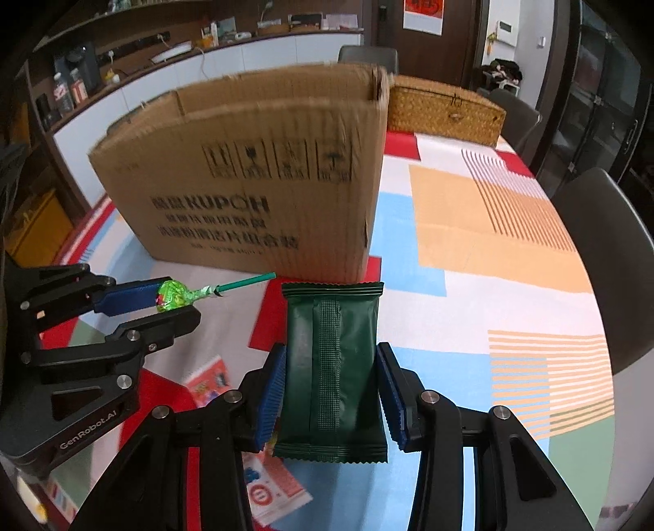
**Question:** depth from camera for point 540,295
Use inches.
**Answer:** 8.0

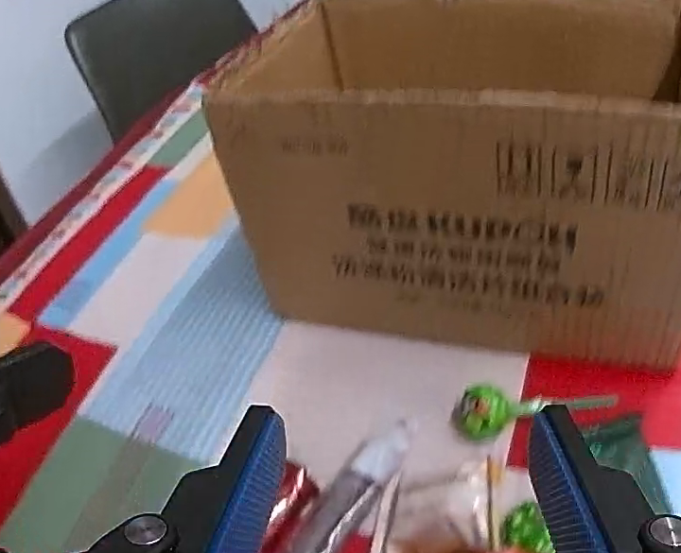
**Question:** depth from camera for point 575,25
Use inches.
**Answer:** 11.5

